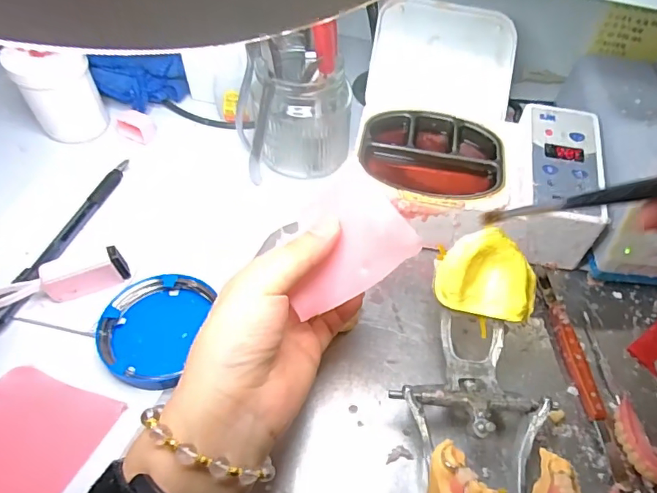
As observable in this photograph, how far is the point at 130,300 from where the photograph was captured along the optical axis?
13.61 inches

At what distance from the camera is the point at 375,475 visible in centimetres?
27.7

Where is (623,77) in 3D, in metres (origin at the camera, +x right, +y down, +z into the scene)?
(0.262, -0.148, 0.423)

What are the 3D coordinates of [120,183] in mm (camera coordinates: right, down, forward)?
(-168, -48, 429)

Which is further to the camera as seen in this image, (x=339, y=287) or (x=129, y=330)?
(x=129, y=330)

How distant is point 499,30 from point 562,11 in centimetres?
9.9

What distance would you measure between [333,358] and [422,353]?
0.202ft

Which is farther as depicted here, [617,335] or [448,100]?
[448,100]

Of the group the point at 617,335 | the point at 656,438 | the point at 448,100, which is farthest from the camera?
the point at 448,100

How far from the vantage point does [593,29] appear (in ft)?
1.591

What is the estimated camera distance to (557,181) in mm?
349

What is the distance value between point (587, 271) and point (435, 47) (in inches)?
9.35

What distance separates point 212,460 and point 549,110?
355mm

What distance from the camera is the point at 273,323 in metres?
0.223

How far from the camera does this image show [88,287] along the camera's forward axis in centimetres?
35.3

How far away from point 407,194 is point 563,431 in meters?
0.191

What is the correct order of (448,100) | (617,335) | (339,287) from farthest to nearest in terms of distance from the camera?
(448,100), (617,335), (339,287)

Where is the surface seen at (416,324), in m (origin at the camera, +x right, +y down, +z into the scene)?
(0.064, 0.057, 0.341)

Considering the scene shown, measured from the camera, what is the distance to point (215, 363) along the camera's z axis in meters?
0.214

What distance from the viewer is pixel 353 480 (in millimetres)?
274

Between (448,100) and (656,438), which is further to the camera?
(448,100)

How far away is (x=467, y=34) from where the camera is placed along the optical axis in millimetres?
447

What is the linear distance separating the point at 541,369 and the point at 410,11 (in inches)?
12.96
